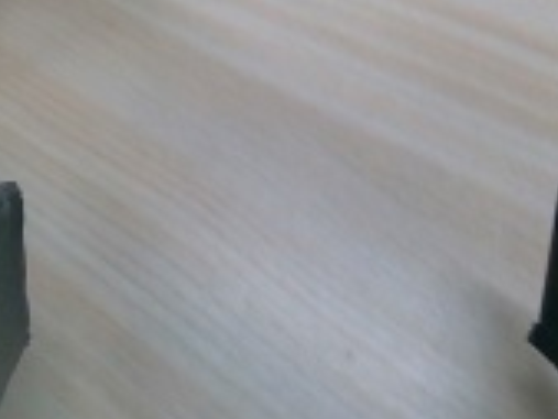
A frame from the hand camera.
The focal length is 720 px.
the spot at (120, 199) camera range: 12.9 centimeters
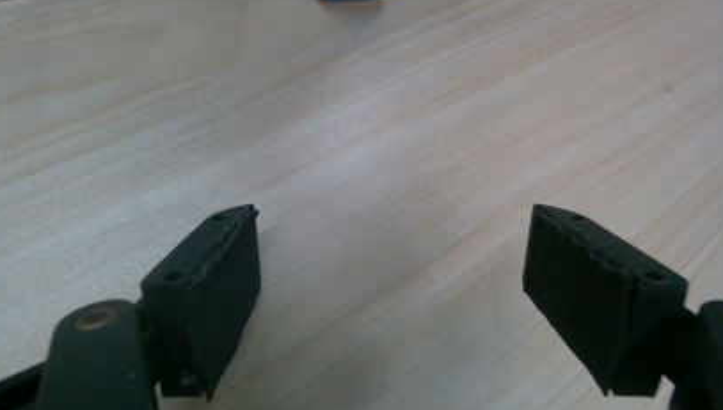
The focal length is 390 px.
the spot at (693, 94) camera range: 19.3 centimeters
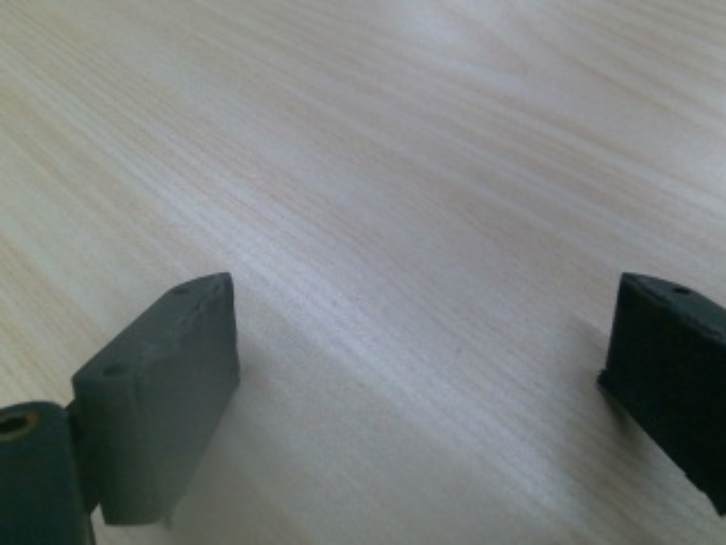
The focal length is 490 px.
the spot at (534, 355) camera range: 10.4 centimeters
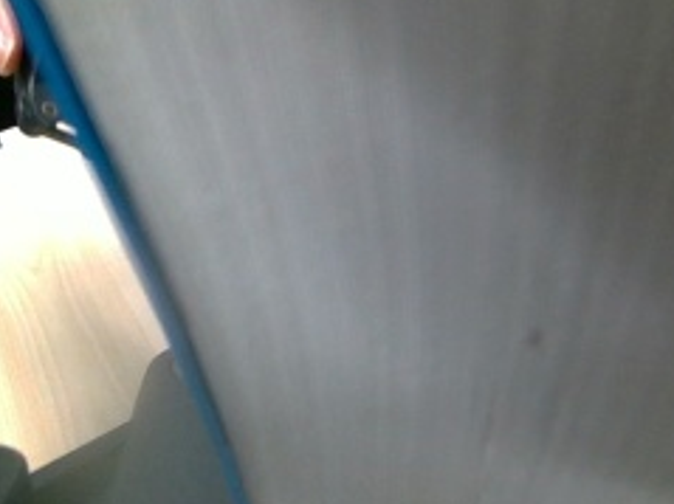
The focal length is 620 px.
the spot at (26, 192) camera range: 47.4 centimeters
